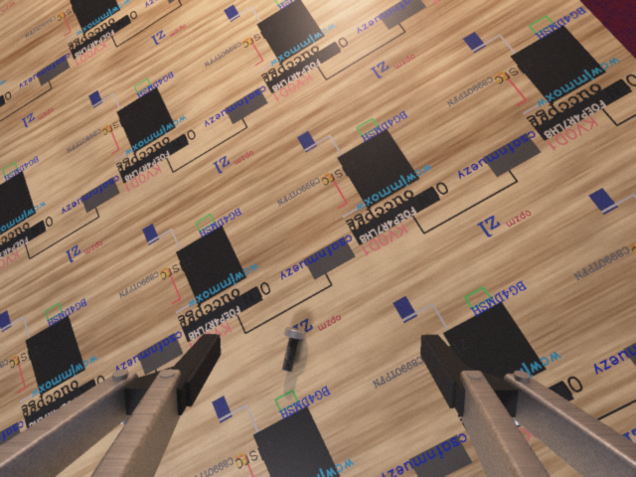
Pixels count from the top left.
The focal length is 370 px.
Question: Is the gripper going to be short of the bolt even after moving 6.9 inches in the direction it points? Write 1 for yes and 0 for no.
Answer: 0

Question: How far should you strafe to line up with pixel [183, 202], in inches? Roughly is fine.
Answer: left by 4

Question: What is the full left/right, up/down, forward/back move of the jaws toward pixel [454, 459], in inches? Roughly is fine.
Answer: right by 3, then down by 4, then forward by 3

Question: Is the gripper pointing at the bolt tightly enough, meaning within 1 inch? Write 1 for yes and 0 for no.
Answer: 0

